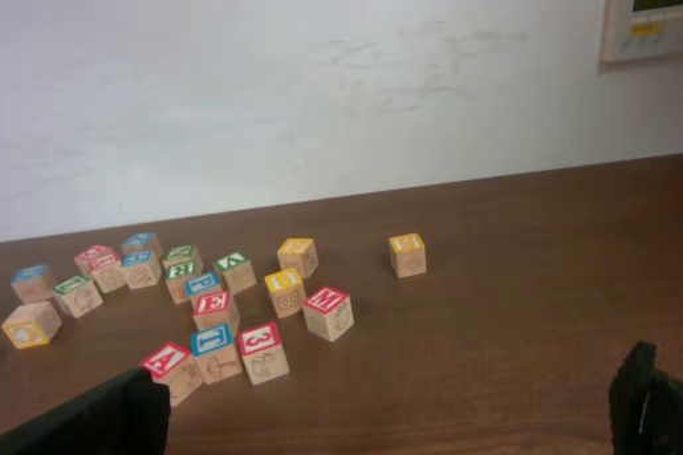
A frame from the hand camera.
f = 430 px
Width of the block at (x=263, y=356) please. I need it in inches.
1.1 in or so.
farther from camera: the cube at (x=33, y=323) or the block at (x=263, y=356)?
Looks like the cube.
